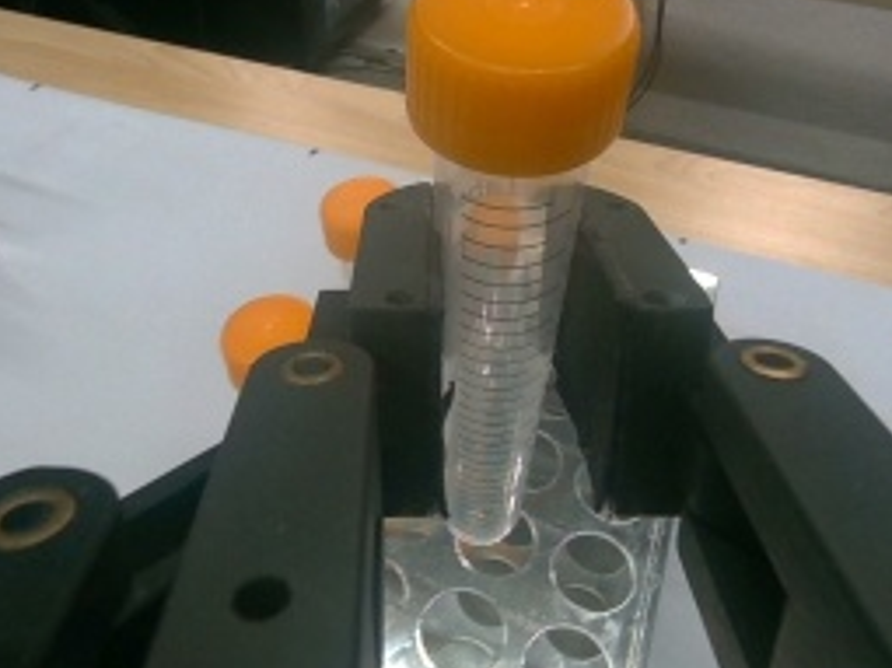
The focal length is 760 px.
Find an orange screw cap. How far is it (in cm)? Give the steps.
Position in the image: (267, 323)
Endpoints: (226, 357), (298, 302)
Span in pixels = √((298 - 226)² + (357 - 302)²) = 91 px
True span ≈ 1.8 cm
Distance from the camera = focal length × true span / span in pixels = 760 × 1.8 / 91 = 15.0 cm
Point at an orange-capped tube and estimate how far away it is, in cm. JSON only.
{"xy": [522, 22], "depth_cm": 5.9}
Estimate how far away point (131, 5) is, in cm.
150.7
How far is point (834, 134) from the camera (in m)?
1.64
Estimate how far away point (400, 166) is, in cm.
44.6
